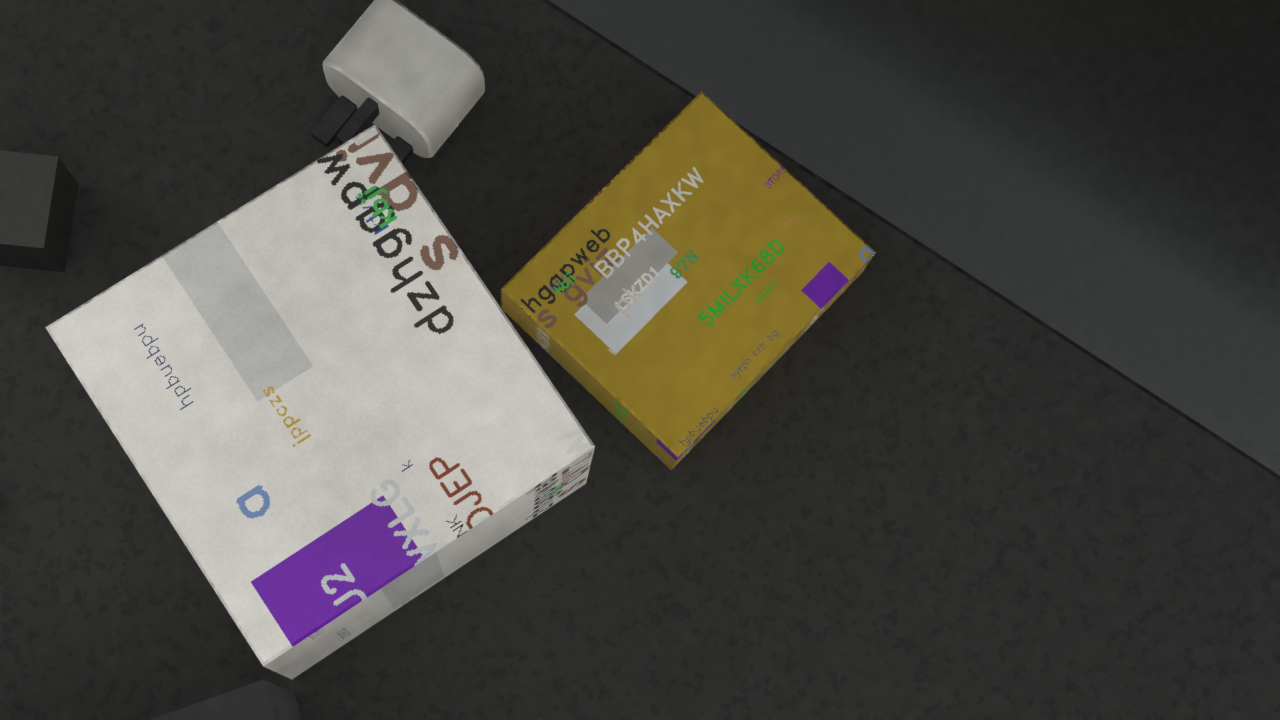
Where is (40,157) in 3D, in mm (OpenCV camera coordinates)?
(-179, -60, 591)

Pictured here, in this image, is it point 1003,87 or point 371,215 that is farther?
point 1003,87

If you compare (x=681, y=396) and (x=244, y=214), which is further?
(x=681, y=396)

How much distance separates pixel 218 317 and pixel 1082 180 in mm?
268

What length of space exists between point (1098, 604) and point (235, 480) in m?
0.267

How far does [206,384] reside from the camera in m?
0.537

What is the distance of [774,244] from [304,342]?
0.149 meters

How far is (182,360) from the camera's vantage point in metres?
0.538

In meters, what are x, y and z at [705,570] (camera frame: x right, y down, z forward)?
(0.020, 0.065, 0.607)

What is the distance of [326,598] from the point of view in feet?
1.729

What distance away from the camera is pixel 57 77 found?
62.6cm

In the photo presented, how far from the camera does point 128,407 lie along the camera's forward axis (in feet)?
1.752

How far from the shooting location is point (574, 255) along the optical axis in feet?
1.959

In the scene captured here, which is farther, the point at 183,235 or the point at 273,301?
the point at 183,235

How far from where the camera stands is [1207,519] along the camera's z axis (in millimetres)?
620

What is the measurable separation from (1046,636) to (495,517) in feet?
0.597

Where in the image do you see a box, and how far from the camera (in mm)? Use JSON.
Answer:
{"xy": [326, 403], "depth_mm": 538}

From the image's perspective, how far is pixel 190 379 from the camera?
0.537m
